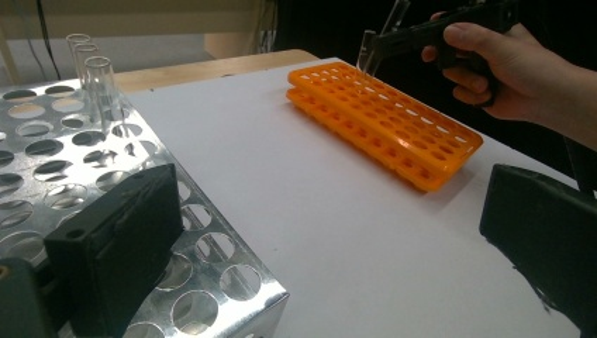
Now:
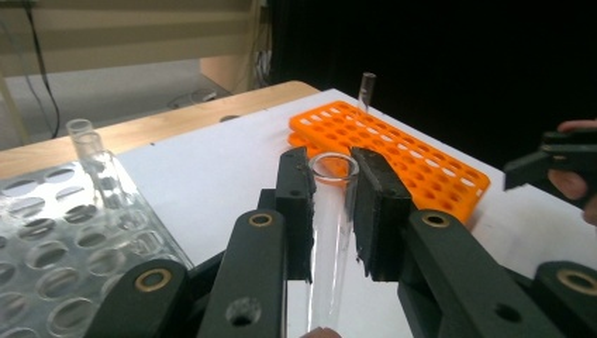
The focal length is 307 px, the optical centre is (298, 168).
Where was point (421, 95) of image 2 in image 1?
[424, 77]
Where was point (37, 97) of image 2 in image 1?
[40, 66]
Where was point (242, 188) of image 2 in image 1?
[239, 133]
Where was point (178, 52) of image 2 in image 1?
[182, 26]
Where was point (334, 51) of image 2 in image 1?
[339, 31]
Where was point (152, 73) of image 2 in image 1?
[156, 49]
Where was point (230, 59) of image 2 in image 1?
[234, 37]
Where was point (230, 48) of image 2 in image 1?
[235, 25]
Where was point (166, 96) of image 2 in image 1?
hidden
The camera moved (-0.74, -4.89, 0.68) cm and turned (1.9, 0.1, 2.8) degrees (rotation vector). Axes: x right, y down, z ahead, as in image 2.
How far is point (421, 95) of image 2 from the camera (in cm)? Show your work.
Same point in image 1: (424, 77)
Lens distortion: small
Without the rotation = (424, 77) rotated by (-1.9, -0.1, -2.8) degrees = (418, 82)
Parallax in y = 82 − 95 = -13 px
Pixels from centre = 82 − 168 = -86 px
Depth = (focal length × move down − pixels from centre × move ahead) ÷ parallax = (307 × (-4.89) − (-86) × 0.68) ÷ (-13) = (-1501.23 − (-58.48)) ÷ (-13) = -1442.75 ÷ (-13) = 111.0 cm
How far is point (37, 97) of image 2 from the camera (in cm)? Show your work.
Same point in image 1: (40, 66)
Lens distortion: small
Without the rotation = (40, 66) rotated by (-1.9, -0.1, -2.8) degrees = (37, 90)
Parallax in y = 90 − 97 = -7 px, too small to triangulate
Depth by eye ≈ 127.4 cm
